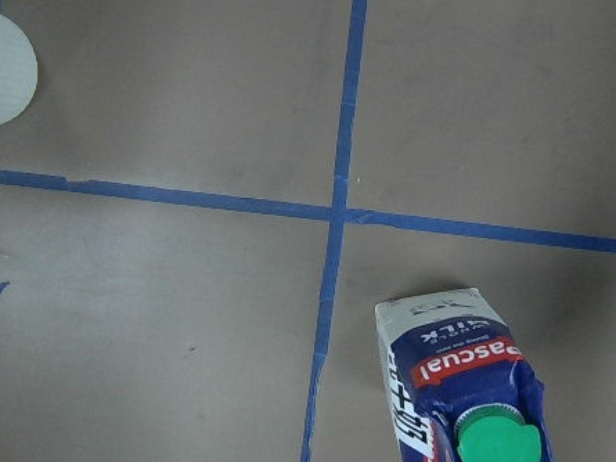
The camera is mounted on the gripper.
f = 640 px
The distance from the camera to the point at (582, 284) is 44.7 cm.
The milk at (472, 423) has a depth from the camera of 27.0 cm.
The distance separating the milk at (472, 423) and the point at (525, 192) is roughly 22.0 cm.
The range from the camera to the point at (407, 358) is 31.8 cm.
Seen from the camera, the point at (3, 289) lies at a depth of 47.5 cm.
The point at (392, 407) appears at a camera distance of 36.9 cm.
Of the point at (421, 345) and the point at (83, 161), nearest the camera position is the point at (421, 345).
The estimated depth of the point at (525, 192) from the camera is 44.1 cm.
